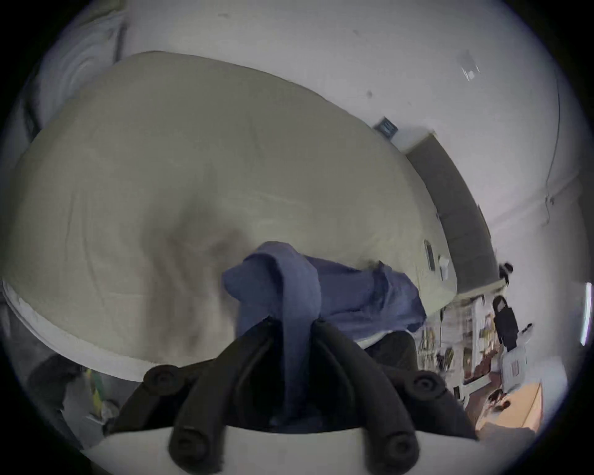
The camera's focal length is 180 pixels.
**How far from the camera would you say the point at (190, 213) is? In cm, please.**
Looks like 25.0 centimeters.

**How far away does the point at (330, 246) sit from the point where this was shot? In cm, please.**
The point at (330, 246) sits about 37.1 centimeters away.

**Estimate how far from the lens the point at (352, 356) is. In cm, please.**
Somewhere near 6.1 centimeters.

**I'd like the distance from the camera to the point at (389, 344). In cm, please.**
Close to 39.3 centimeters.

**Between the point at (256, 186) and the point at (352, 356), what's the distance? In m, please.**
That's roughly 0.329 meters.

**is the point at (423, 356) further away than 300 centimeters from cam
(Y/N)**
N

